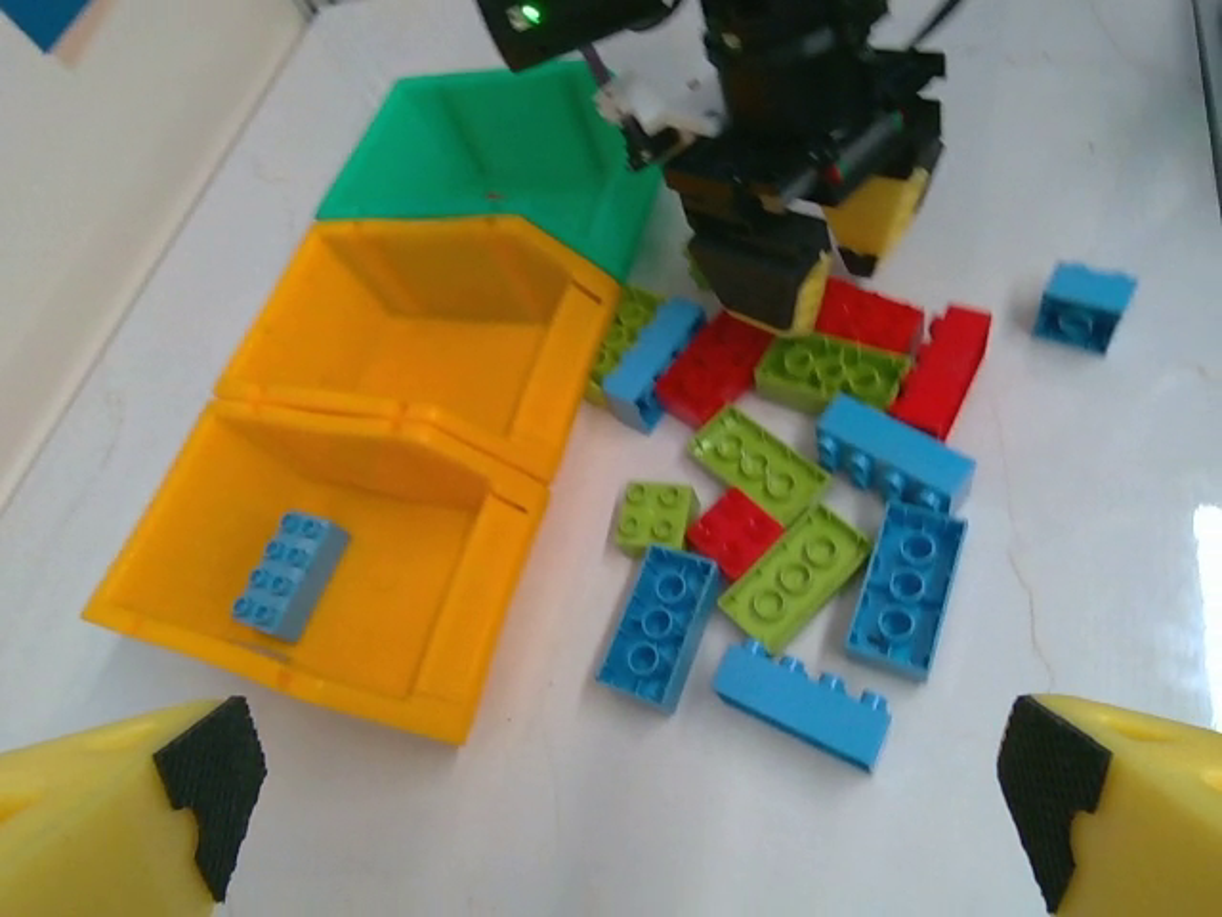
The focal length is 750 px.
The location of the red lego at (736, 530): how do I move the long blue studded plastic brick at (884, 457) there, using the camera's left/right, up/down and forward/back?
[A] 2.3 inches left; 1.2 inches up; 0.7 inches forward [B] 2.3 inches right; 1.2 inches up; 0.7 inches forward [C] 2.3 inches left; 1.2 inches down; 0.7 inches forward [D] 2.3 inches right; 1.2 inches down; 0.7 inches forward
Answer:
[C]
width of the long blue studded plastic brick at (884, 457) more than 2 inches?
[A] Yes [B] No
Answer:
[B]
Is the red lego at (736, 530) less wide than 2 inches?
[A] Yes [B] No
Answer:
[A]
